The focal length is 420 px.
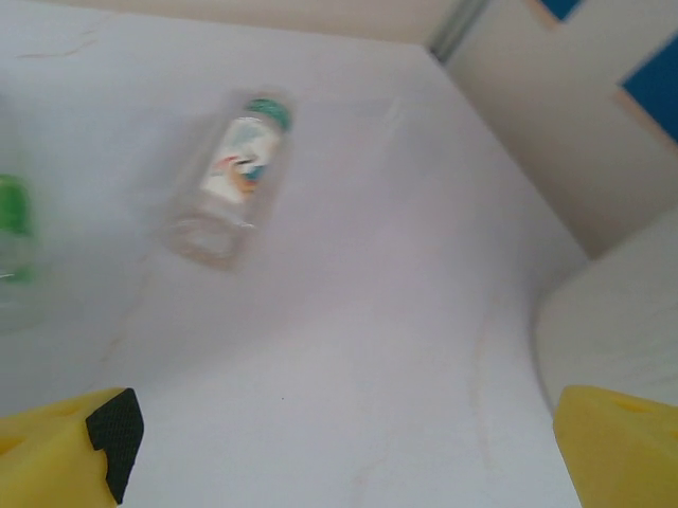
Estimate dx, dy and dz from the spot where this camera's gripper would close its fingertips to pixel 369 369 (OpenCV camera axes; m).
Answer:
(0.019, 0.047, 0.201)

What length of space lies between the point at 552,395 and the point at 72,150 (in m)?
0.412

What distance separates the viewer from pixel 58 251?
0.803 feet

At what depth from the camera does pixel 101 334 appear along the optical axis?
0.231 m

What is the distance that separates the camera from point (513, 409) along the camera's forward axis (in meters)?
0.331

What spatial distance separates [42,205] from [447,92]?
505 millimetres

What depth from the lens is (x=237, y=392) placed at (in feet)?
0.812

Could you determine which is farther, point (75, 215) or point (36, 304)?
point (75, 215)

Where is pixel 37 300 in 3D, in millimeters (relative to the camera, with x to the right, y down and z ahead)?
(-166, 26, 227)

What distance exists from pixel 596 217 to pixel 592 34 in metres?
0.231

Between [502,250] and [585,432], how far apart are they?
0.378m

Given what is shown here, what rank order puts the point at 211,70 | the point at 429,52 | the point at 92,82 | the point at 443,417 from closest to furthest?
the point at 443,417 < the point at 92,82 < the point at 211,70 < the point at 429,52

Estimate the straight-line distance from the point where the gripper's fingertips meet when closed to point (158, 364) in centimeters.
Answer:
18.0

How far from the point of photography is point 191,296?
0.266 metres

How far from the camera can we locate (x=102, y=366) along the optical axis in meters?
0.224

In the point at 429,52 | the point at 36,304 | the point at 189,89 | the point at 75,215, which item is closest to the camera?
the point at 36,304

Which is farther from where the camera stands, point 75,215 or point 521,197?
point 521,197

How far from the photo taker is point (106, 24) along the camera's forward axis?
1.175 feet

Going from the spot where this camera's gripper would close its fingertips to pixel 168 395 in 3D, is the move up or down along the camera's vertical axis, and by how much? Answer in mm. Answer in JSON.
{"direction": "down", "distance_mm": 44}

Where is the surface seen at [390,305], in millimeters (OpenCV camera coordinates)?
(41, 41, 333)

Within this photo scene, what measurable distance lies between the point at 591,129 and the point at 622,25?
4.70 inches

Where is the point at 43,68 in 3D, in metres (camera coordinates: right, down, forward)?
(-0.220, -0.138, 0.307)

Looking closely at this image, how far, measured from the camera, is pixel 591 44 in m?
0.518

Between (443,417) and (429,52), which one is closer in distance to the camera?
(443,417)

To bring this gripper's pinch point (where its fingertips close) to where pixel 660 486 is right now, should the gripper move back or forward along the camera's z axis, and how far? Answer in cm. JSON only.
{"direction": "back", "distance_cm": 2.9}

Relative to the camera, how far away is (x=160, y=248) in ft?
0.900

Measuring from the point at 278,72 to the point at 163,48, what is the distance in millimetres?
111
